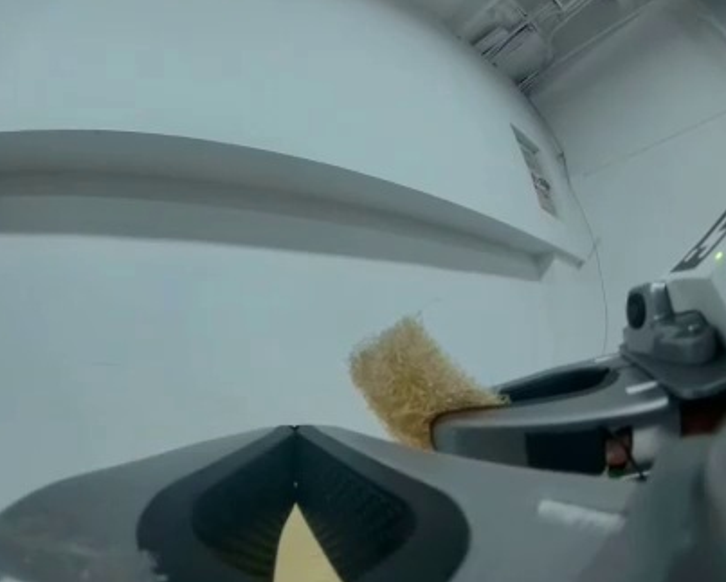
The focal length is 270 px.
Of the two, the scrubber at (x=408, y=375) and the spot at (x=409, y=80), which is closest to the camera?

the scrubber at (x=408, y=375)

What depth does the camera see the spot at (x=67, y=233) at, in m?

0.323 meters

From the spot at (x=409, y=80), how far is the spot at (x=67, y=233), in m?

1.037 meters

